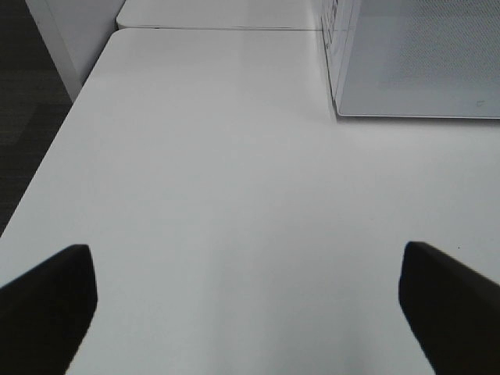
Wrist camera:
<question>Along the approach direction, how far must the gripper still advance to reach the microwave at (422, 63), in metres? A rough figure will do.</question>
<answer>0.35 metres</answer>
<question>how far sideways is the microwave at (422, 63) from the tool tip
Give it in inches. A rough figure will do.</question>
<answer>Right 8 inches</answer>
